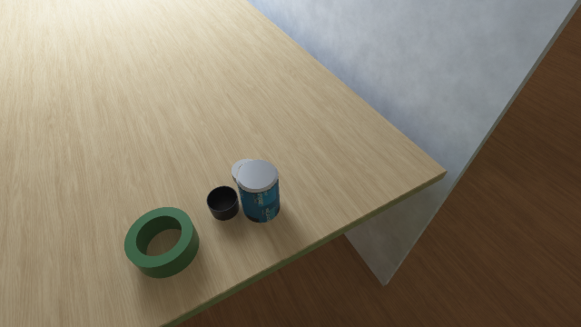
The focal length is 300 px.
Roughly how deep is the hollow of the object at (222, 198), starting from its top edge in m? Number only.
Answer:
0.029
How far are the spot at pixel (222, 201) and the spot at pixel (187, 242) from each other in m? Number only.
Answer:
0.122
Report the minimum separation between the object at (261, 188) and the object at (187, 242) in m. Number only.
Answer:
0.094
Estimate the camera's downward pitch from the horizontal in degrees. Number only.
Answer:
49
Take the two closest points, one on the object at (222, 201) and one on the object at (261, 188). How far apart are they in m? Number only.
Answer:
0.007
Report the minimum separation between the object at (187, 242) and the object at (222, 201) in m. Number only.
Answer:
0.039
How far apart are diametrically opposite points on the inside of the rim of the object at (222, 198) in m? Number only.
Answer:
0.057
